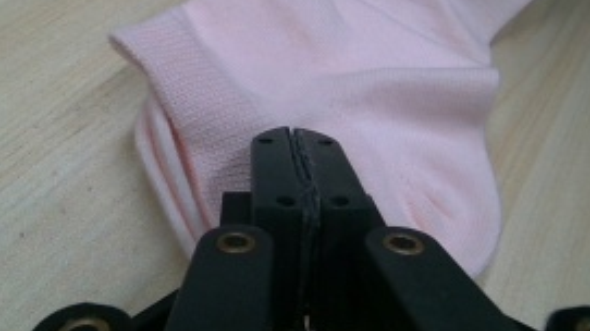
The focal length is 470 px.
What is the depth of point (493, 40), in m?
0.172
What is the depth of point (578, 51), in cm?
18.0
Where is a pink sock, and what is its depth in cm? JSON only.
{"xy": [329, 42], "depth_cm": 12.5}
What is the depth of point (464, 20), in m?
0.162
